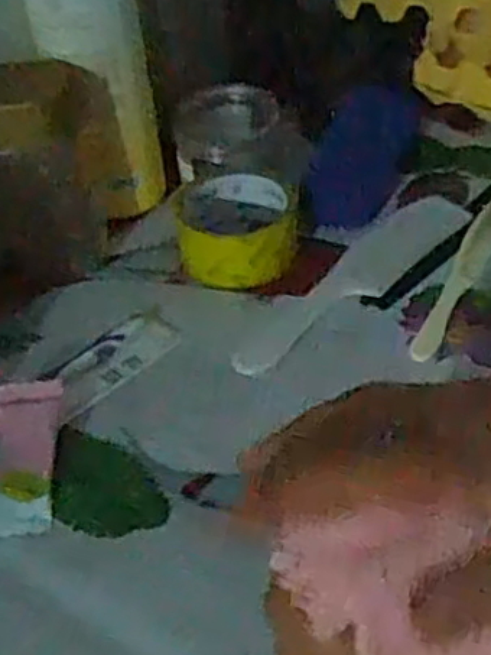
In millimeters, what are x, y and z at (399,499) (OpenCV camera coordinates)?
(47, 52, 266)

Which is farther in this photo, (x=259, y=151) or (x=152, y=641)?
(x=259, y=151)

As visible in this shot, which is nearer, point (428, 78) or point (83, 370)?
point (83, 370)

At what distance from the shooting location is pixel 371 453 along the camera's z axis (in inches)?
11.13

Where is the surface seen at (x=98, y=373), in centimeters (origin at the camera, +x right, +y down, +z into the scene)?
(-9.5, 3.0, 57.6)

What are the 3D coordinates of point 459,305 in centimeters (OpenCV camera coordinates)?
(14.6, -1.5, 60.1)

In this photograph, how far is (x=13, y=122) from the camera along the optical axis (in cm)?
65.1

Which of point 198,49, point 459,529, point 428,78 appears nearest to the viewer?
point 459,529

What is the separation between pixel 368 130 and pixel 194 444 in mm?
354

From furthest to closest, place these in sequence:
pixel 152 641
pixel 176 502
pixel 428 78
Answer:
pixel 428 78 → pixel 176 502 → pixel 152 641

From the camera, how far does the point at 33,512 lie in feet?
1.624

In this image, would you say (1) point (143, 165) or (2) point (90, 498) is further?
(1) point (143, 165)

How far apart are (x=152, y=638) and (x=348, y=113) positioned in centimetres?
49.0

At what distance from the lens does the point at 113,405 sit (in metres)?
0.557

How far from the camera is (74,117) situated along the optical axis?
64.7cm

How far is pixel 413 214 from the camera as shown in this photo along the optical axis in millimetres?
682

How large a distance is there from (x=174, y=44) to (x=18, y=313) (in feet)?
0.817

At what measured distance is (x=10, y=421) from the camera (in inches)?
21.05

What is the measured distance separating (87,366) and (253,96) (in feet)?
0.950

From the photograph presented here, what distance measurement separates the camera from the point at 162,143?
67.3cm

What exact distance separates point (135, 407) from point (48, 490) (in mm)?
80

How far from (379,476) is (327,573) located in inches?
1.35

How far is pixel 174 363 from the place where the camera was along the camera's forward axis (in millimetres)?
583
